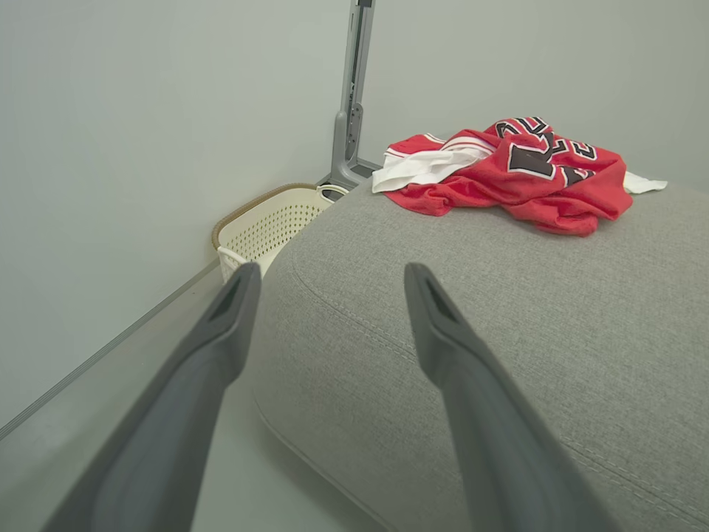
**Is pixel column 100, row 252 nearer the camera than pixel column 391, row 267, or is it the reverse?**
Pixel column 391, row 267, I think.

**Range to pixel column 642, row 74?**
I'd estimate 69.7 centimetres.

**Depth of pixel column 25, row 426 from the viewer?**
Looks like 43.0 centimetres.

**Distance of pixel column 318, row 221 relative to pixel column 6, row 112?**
I get 32.0 centimetres.

